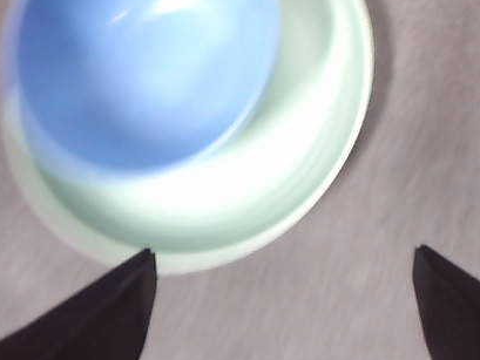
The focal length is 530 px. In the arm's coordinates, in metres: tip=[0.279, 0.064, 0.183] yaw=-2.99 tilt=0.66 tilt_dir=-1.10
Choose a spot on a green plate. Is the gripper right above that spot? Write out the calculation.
Green plate: at (205, 212)
Going straight down, the gripper lands at: (354, 270)
Error right in the picture ≈ -0.080 m
Error up in the picture ≈ 0.028 m
Picture right, in the arm's axes = (cos(yaw), sin(yaw)) = (cos(-2.99), sin(-2.99)) = (-0.989, -0.151)
Picture up, in the arm's axes = (-sin(yaw), cos(yaw)) = (0.151, -0.989)
Move = error right · picture right + error up · picture up = -0.080 · (-0.989, -0.151) + 0.028 · (0.151, -0.989) = (0.083, -0.016) m
New position = tip + move = (0.279, 0.064) + (0.083, -0.016) = (0.362, 0.048) m
Length of the move = √(0.083² + (-0.016)²) = 0.085 m
Lined up (within 0.02 m)? 0.085 ≥ 0.02, so no
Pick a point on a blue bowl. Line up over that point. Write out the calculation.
Blue bowl: at (142, 31)
Going straight down, the gripper lands at: (354, 270)
Error right in the picture ≈ -0.124 m
Error up in the picture ≈ 0.138 m
Picture right, in the arm's axes = (cos(yaw), sin(yaw)) = (cos(-2.99), sin(-2.99)) = (-0.989, -0.151)
Picture up, in the arm's axes = (-sin(yaw), cos(yaw)) = (0.151, -0.989)
Move = error right · picture right + error up · picture up = -0.124 · (-0.989, -0.151) + 0.138 · (0.151, -0.989) = (0.143, -0.118) m
New position = tip + move = (0.279, 0.064) + (0.143, -0.118) = (0.422, -0.054) m
Length of the move = √(0.143² + (-0.118)²) = 0.185 m
Lined up before moving (within 0.02 m)? 0.185 ≥ 0.02, so no
